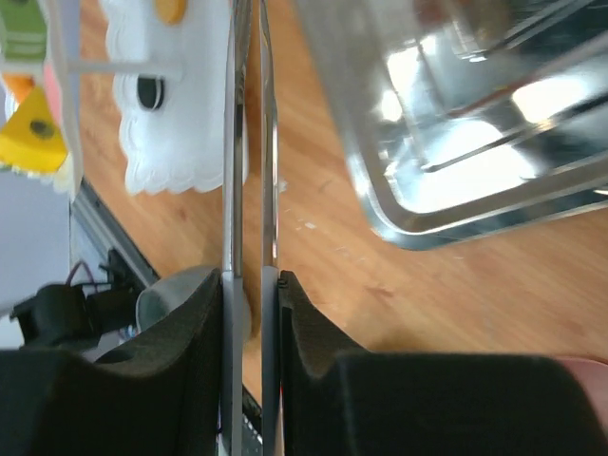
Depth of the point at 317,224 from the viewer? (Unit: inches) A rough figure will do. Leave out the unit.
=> 12
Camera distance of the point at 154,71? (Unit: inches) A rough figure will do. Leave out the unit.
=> 15
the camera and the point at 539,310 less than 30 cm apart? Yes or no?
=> Yes.
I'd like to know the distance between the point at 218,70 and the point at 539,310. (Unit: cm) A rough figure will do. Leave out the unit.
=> 30
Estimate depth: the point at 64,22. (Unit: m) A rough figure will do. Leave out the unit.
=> 0.58
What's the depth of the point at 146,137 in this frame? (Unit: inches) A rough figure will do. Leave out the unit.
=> 18
